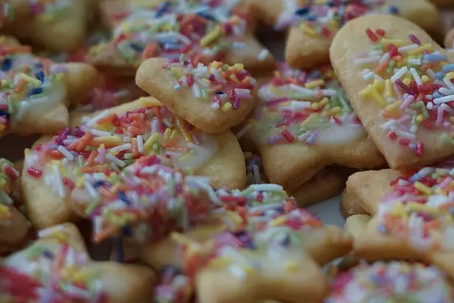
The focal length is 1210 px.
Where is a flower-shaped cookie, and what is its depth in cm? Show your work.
Location: (119, 153)
Edges: (23, 173), (234, 137)
Size in pixels = √((234 - 23)² + (173 - 137)²) = 214 px
Real size ≈ 5.1 cm
Depth = focal length · real size / size in pixels = 1210 · 5.1 / 214 = 28.8 cm
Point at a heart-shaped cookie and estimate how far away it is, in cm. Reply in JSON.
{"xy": [429, 90], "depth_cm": 29.0}
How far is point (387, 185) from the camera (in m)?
0.283
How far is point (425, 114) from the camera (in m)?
0.286
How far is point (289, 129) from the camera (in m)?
0.300
